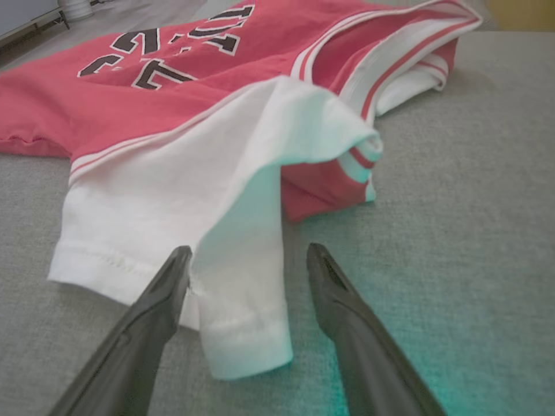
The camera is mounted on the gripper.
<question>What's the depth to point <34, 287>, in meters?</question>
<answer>0.107 m</answer>
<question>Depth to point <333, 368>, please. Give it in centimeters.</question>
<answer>8.8 cm</answer>
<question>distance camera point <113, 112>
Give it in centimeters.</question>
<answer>15.9 cm</answer>
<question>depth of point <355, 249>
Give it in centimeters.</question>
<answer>11.4 cm</answer>
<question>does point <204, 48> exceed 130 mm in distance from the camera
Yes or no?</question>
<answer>yes</answer>
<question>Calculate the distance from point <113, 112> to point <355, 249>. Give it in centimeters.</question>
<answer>15.1 cm</answer>
